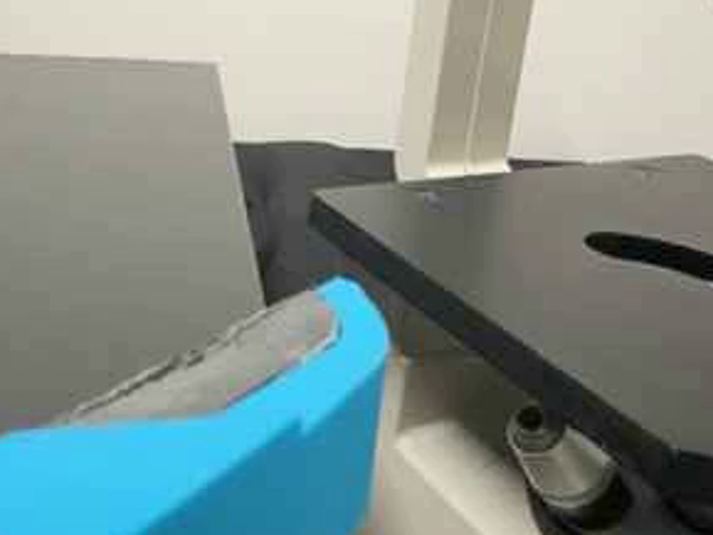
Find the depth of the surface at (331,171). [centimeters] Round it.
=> around 95 centimetres
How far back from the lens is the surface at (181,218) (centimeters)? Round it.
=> around 39 centimetres
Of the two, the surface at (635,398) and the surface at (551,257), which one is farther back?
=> the surface at (551,257)
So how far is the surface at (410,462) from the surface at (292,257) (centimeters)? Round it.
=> around 36 centimetres
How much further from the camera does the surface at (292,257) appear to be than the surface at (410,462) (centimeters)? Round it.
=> around 35 centimetres
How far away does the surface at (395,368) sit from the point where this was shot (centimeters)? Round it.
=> around 39 centimetres
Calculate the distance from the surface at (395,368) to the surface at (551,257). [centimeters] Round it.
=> around 9 centimetres
